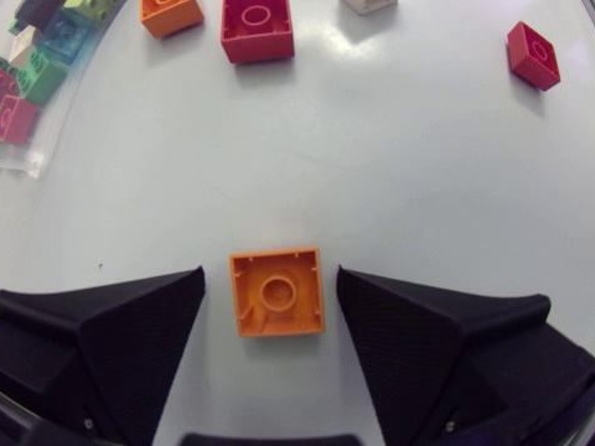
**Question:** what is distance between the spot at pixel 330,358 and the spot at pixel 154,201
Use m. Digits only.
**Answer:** 0.11

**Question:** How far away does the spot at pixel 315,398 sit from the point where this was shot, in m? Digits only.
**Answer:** 0.12

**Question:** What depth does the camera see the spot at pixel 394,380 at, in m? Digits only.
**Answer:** 0.07

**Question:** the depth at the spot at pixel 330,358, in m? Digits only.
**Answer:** 0.12

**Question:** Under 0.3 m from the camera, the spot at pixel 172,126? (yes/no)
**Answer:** Yes.

